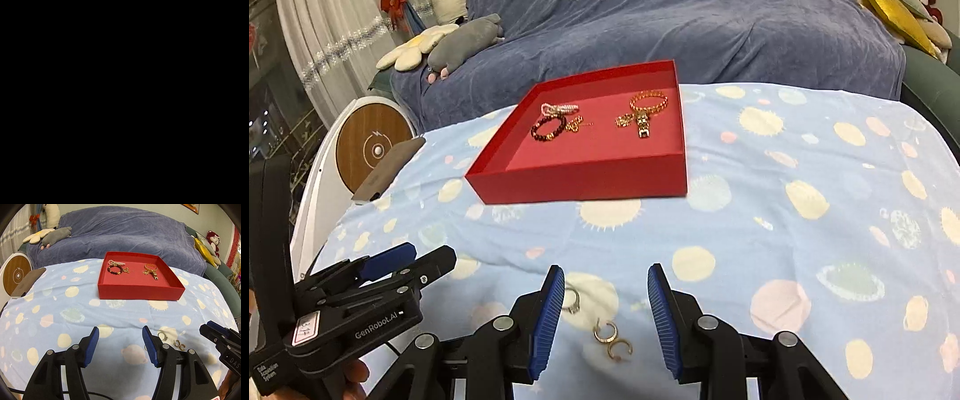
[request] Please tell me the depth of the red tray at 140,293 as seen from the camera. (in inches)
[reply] 9.0 in
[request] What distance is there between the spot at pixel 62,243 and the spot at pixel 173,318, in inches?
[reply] 44.4 in
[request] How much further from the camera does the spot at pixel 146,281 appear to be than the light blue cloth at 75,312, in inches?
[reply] 4.0 in
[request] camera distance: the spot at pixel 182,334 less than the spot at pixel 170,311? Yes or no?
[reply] Yes
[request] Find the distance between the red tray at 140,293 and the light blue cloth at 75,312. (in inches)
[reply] 6.6 in
